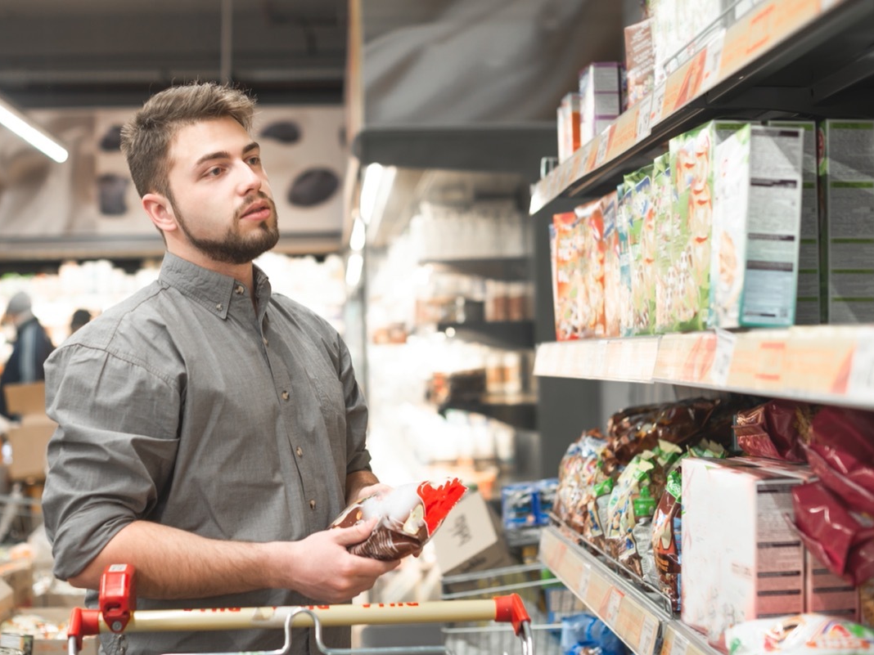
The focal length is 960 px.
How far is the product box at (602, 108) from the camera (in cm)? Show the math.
Endpoints: (593, 62), (594, 137)
Actual size ≈ 15.6 cm
Size in pixels = sqrt((594 - 593)^2 + (137 - 62)^2) = 75 px
Depth = focal length * actual size / size in pixels = 960 * 15.6 / 75 = 199.7 cm
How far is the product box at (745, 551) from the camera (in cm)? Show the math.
Endpoints: (725, 460), (722, 644)
Actual size ≈ 23.5 cm
Size in pixels = sqrt((725 - 722)^2 + (644 - 460)^2) = 184 px
Depth = focal length * actual size / size in pixels = 960 * 23.5 / 184 = 122.6 cm
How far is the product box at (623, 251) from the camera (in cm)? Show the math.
Endpoints: (623, 183), (625, 336)
Actual size ≈ 27.8 cm
Size in pixels = sqrt((625 - 623)^2 + (336 - 183)^2) = 153 px
Depth = focal length * actual size / size in pixels = 960 * 27.8 / 153 = 174.4 cm
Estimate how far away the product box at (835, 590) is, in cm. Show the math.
Endpoints: (807, 550), (807, 612)
Actual size ≈ 7.7 cm
Size in pixels = 612 - 550 = 62 px
Depth = focal length * actual size / size in pixels = 960 * 7.7 / 62 = 119.2 cm
